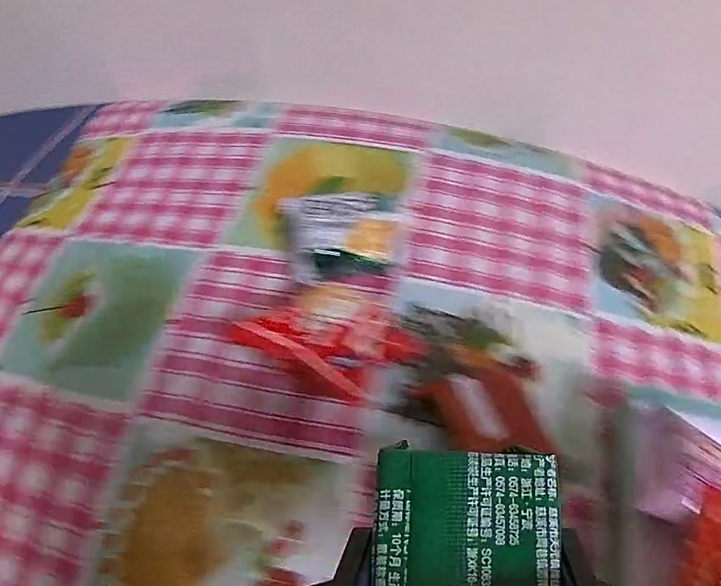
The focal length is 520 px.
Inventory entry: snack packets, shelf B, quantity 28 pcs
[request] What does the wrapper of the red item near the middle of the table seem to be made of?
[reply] Thin, shiny plastic
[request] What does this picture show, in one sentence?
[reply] It shows a blurry view of small packaged items on a patterned tablecloth, with a green printed packet at the gripper in the foreground.
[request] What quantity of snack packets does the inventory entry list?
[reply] 28 pcs
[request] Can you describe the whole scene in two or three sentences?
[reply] A table is covered with a cloth of pink-and-white checks alternating with squares of printed food pictures. A red wrapped item and a white, orange and green packet lie near the middle, while a green packet with white Chinese print is at the bottom by the dark gripper. Pink and red items are partly visible at the right edge, and a pale surface fills the background.
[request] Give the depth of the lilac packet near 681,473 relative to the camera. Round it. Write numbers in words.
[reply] twenty centimetres
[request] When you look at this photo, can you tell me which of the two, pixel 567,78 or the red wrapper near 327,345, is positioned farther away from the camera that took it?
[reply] pixel 567,78
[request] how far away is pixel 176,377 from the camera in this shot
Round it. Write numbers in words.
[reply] twenty-seven centimetres
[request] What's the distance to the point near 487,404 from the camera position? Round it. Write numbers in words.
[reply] twenty-three centimetres
